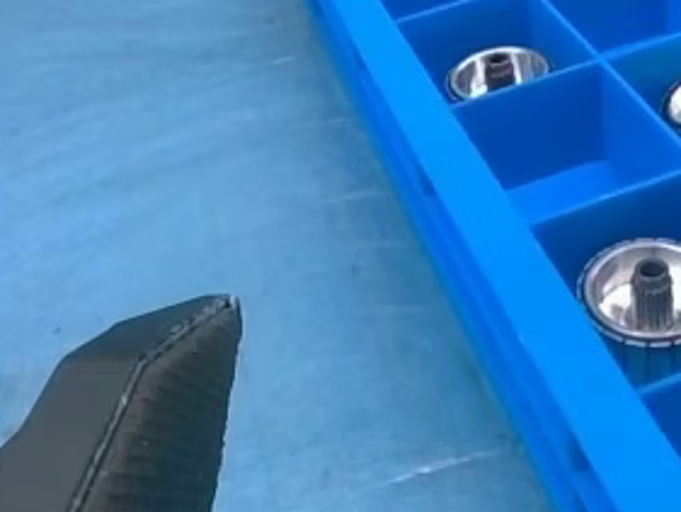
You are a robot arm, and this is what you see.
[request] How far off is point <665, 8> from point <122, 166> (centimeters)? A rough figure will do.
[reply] 20 cm
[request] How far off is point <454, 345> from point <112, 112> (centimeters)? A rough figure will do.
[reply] 20 cm
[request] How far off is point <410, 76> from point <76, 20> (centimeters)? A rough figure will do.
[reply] 27 cm
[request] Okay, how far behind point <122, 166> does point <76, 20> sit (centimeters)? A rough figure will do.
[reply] 11 cm
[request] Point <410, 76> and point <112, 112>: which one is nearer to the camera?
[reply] Point <410, 76>
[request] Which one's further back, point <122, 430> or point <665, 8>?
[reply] Point <665, 8>
